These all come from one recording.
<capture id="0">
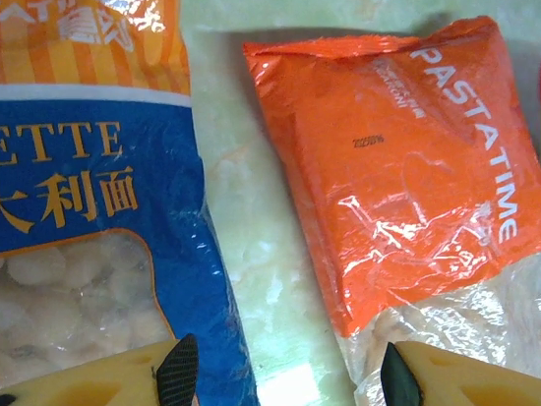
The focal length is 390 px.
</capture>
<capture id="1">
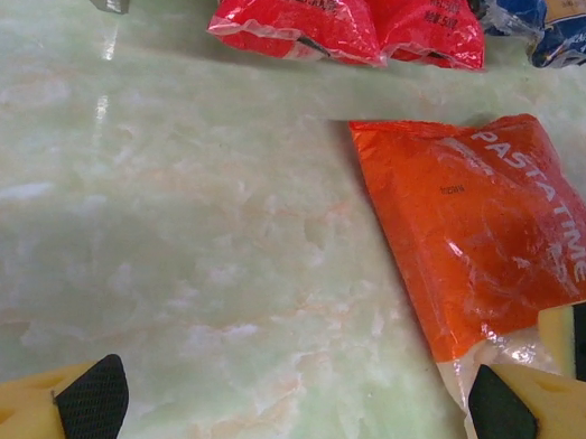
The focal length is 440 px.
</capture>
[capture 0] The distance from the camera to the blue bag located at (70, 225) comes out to 12.5 centimetres.
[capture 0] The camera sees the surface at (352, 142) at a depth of 18.4 centimetres.
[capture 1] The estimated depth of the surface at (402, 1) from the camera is 23.4 centimetres.
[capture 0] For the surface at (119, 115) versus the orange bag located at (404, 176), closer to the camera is the surface at (119, 115).
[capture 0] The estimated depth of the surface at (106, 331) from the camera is 13.8 centimetres.
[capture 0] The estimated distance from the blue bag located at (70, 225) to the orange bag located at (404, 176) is 14.7 centimetres.
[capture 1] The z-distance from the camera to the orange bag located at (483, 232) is 25.8 centimetres.
